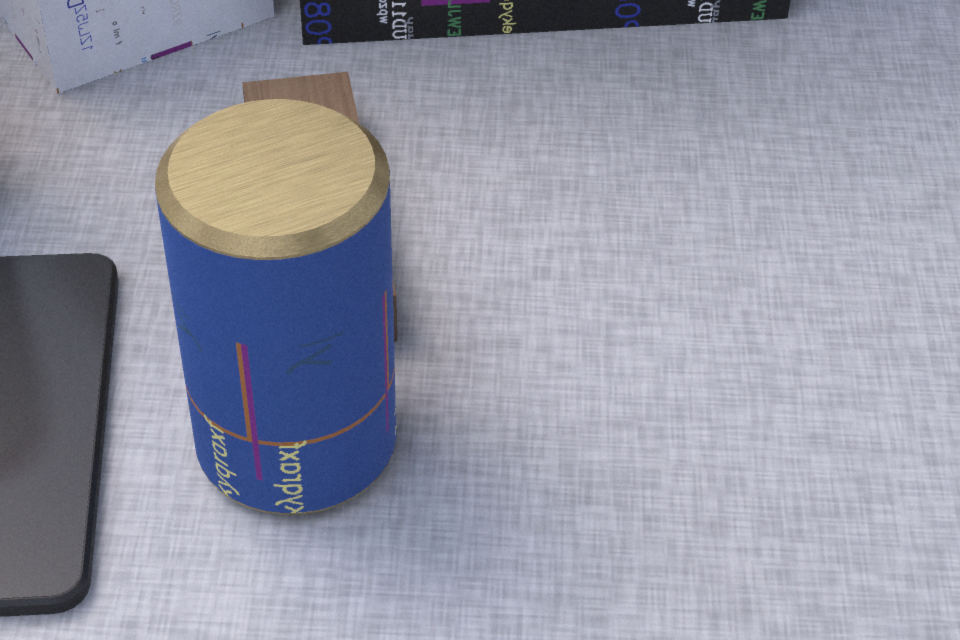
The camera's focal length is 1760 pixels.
How much distance separates the camera from the spot at pixel <349, 319>?
Options: 504 millimetres | 1149 millimetres | 761 millimetres | 333 millimetres
Answer: 504 millimetres
The can at <283, 301> nearer to the lens than the spot at pixel <662, 228>?
Options: Yes | No
Answer: Yes
what is distance of the spot at pixel <379, 367> to the camera
Options: 533 millimetres | 1062 millimetres | 267 millimetres | 134 millimetres
Answer: 533 millimetres
Depth reading at the spot at pixel <6, 274>?
Options: 622 millimetres | 927 millimetres
Answer: 622 millimetres
Measure the spot at pixel <767, 476> to the spot at pixel <379, 367>, straight line.
Options: 79 millimetres | 408 millimetres | 137 millimetres | 236 millimetres
Answer: 137 millimetres
How far does the spot at pixel <767, 476> lie from the point of view of this shot?
Options: 360 millimetres | 576 millimetres
Answer: 576 millimetres
What is the depth value of the spot at pixel <268, 230>?
Options: 2183 millimetres | 476 millimetres | 4678 millimetres | 1019 millimetres
Answer: 476 millimetres
